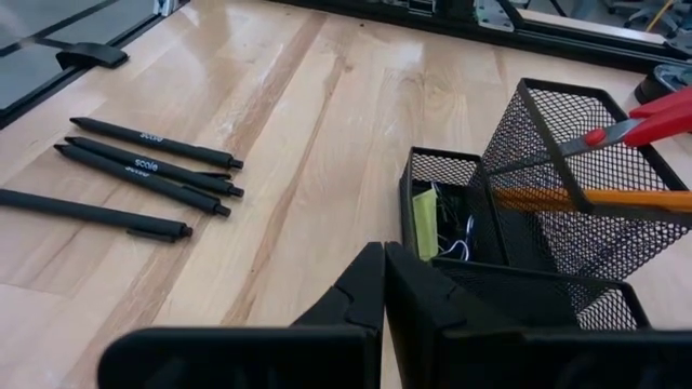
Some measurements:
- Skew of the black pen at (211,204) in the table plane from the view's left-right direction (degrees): 21
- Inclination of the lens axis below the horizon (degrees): 47
